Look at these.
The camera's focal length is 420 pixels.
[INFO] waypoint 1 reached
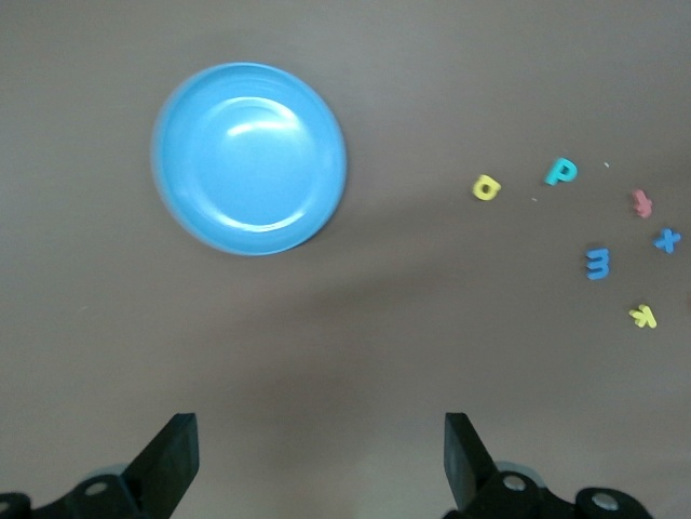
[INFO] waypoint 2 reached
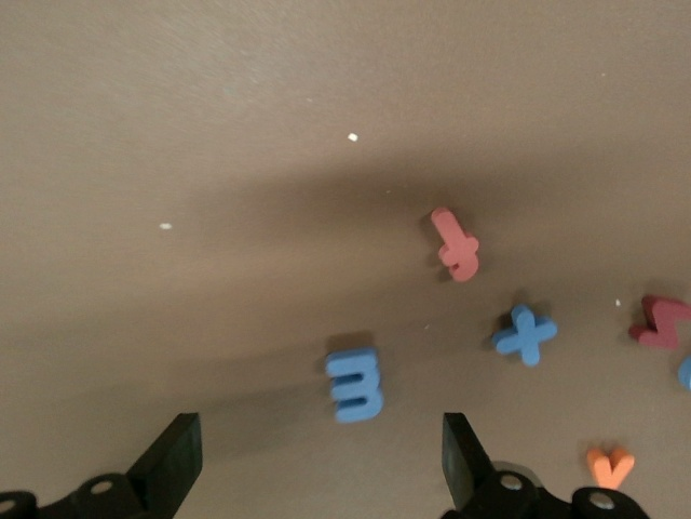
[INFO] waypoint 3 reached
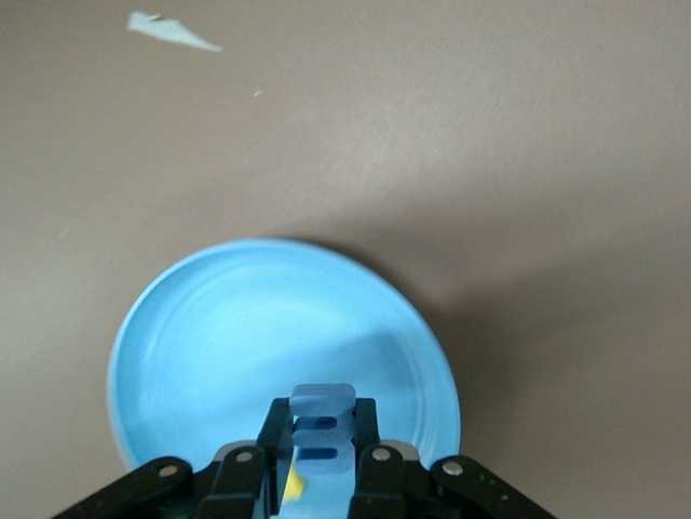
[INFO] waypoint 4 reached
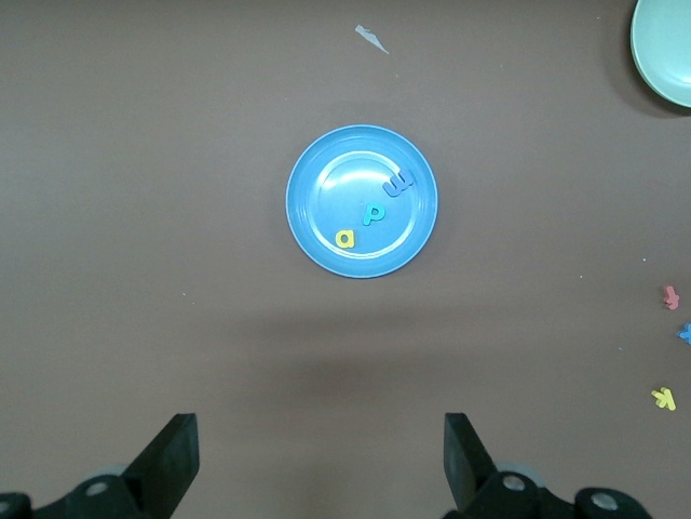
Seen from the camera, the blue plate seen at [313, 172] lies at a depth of 55.1 cm.
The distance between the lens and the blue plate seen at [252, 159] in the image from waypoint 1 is 45.6 cm.
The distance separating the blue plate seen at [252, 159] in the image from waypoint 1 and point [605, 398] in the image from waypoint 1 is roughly 54.9 cm.
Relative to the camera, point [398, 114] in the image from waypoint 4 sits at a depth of 55.3 cm.
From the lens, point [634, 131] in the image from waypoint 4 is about 55.1 cm away.
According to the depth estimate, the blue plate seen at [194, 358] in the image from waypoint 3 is 24.9 cm from the camera.
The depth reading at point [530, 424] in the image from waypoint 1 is 56.6 cm.
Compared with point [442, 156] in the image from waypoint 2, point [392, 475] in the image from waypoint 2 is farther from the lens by 5.3 cm.
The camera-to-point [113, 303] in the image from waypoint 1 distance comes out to 50.2 cm.
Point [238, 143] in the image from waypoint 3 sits 22.8 cm from the camera.
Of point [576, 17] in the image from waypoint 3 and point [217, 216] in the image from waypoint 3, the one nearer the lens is point [576, 17] in the image from waypoint 3.
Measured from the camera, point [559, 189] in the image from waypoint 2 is 18.8 cm away.
